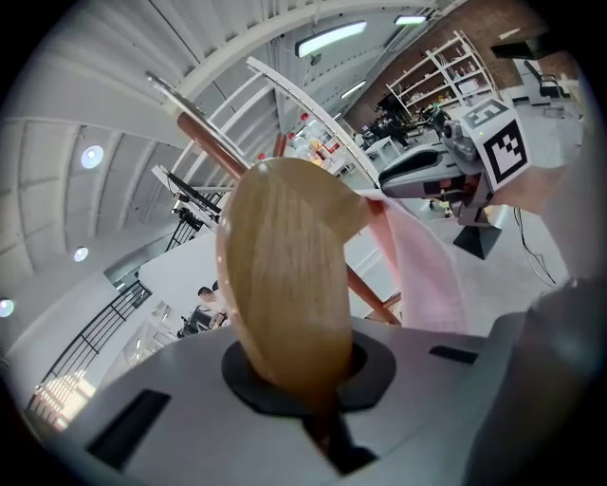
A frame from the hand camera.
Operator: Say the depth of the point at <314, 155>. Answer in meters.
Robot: 0.52 meters
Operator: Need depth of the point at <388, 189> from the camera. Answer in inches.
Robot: 7 inches
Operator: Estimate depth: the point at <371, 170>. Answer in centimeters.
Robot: 48 centimeters
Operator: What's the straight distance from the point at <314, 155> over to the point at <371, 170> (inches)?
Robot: 9 inches
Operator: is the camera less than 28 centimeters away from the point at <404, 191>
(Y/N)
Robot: Y
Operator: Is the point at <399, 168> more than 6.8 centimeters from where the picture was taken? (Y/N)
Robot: Y
